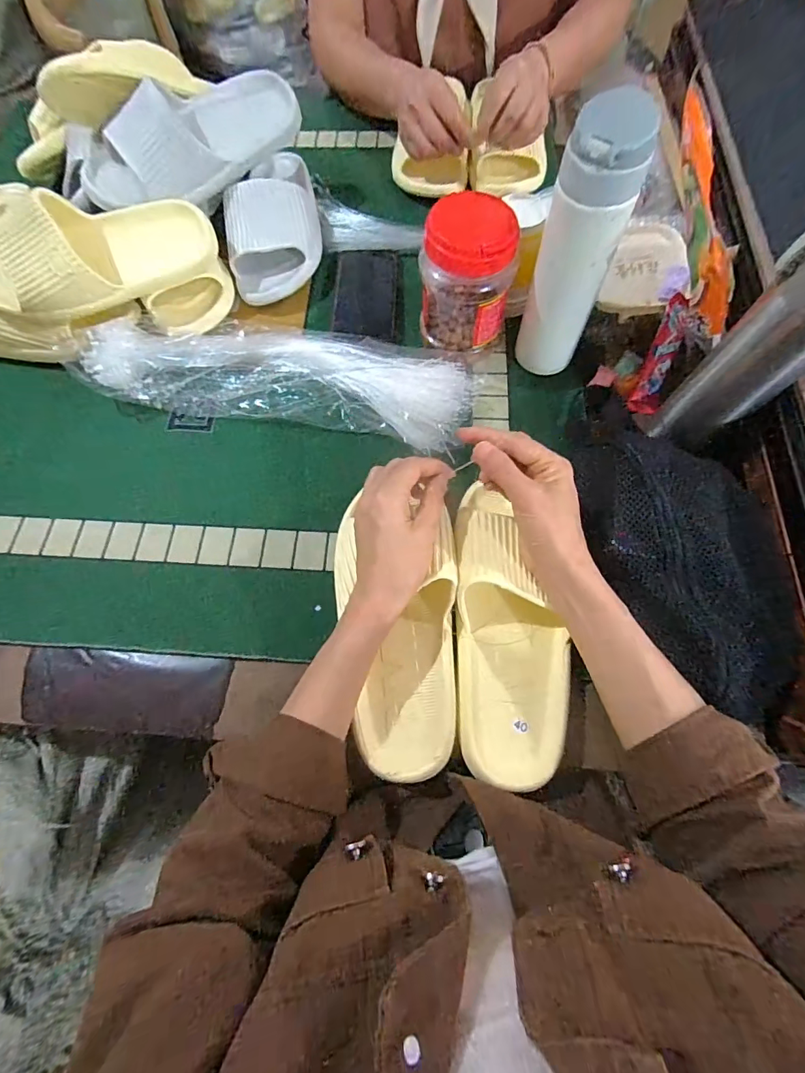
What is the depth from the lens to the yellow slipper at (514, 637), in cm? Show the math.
Edge pixels: (504, 496), (510, 792)
Actual size parallel to the image plane ≈ 24.7 cm
Size in the image = √((510 − 504)² + (792 − 496)²) = 296 px
Focal length ≈ 460 px
Distance from the camera = focal length × actual size / size in the image = 460 × 24.7 / 296 = 38.4 cm
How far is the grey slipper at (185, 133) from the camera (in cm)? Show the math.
Edge pixels: (84, 145), (300, 128)
Actual size parallel to the image plane ≈ 24.8 cm
Size in the image = √((300 − 84)² + (145 − 128)²) = 217 px
Distance from the camera = focal length × actual size / size in the image = 460 × 24.8 / 217 = 52.6 cm
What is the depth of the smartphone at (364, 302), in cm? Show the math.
Edge pixels: (364, 252), (364, 337)
Actual size parallel to the image plane ≈ 10.2 cm
Size in the image = 337 − 252 = 85 px
Distance from the camera = focal length × actual size / size in the image = 460 × 10.2 / 85 = 55.2 cm
